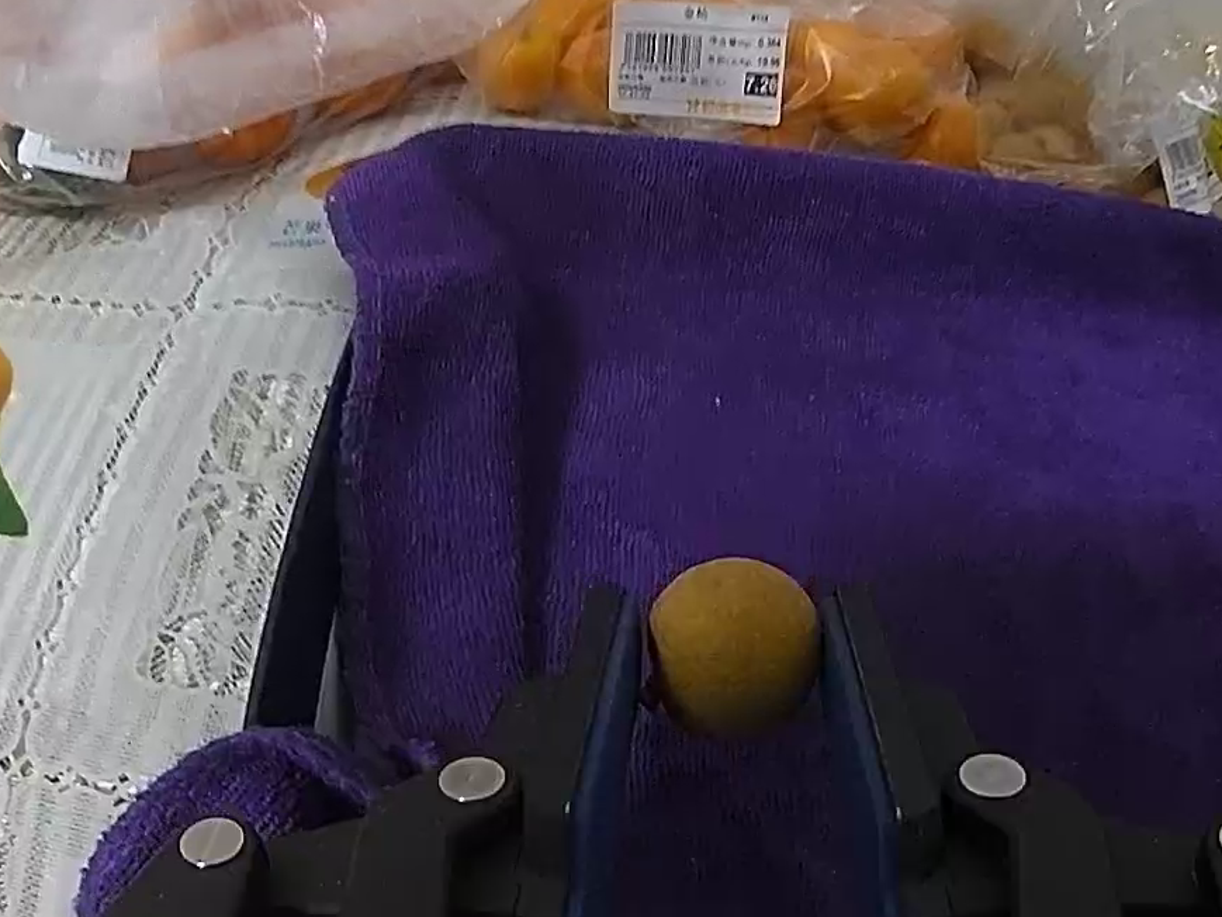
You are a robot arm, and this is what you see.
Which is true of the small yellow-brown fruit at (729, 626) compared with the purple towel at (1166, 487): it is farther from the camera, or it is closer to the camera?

Closer.

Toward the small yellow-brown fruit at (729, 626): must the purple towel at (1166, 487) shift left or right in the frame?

Left.

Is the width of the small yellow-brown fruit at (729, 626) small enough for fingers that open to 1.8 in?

Yes.

